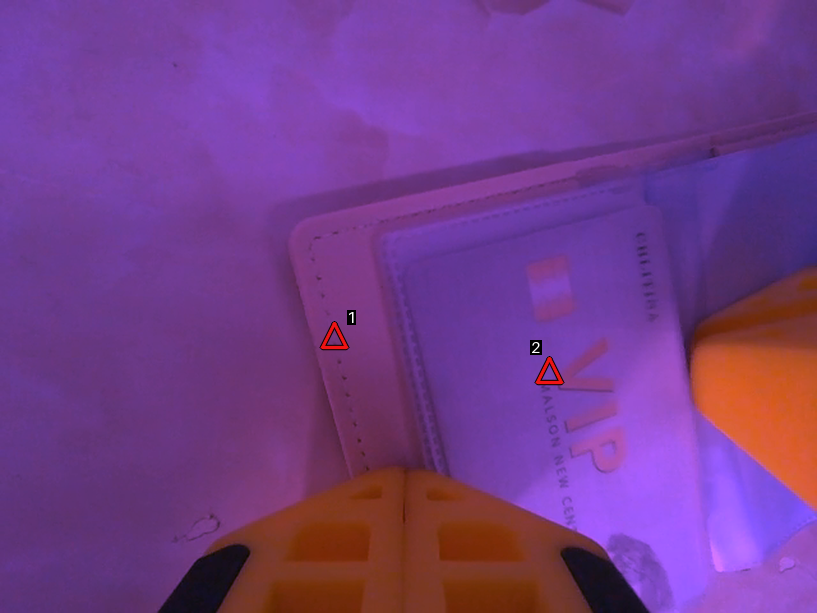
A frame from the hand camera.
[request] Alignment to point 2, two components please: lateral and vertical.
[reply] It needs 28 mm right and 20 mm up.
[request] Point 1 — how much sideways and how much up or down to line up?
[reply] Needs 12 mm left and 30 mm up to point at point 1.
